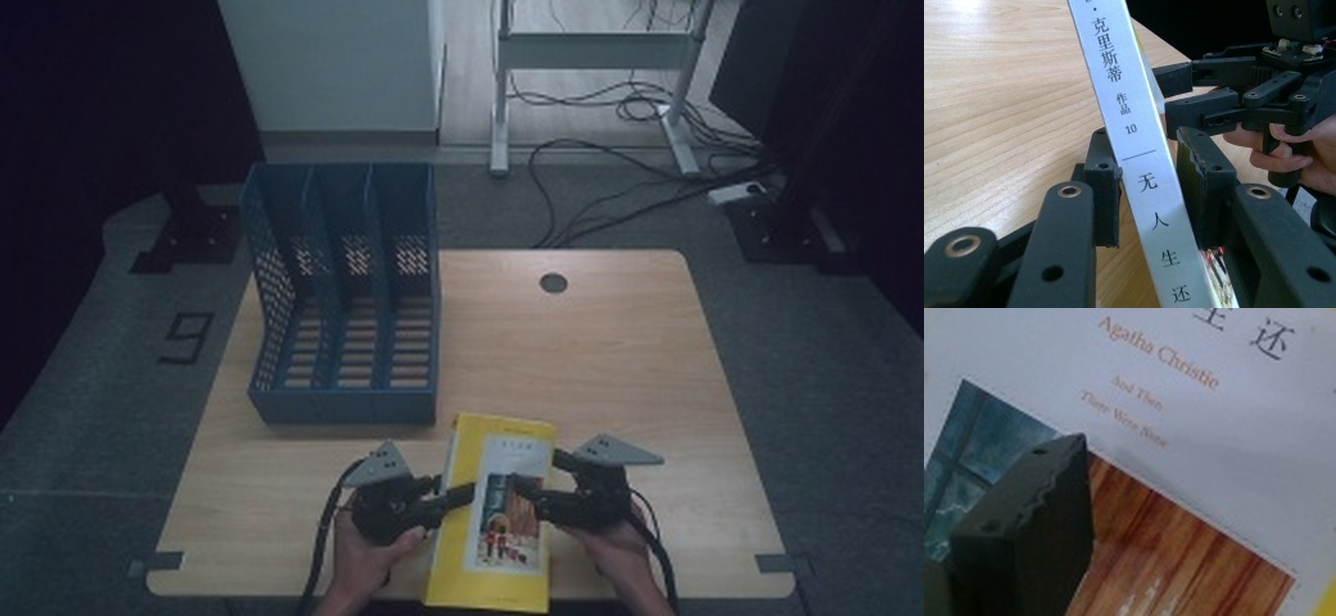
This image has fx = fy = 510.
[INFO] the cover at x=1186, y=393 / pixel x=1167, y=330 distance: 13 mm.
[INFO] the cover at x=1186, y=393 depth from viewpoint: 100 mm.
[INFO] pixel x=1167, y=337 range from camera: 100 mm.
[INFO] pixel x=1016, y=330 z distance from camera: 111 mm.
[INFO] pixel x=1240, y=377 vs pixel x=958, y=400 nearer: Pixel x=1240, y=377.
[INFO] line length pixel x=1240, y=377 to pixel x=1016, y=330: 48 mm.
[INFO] depth at pixel x=1009, y=314: 111 mm.
[INFO] viewer distance to pixel x=1167, y=330: 100 mm.
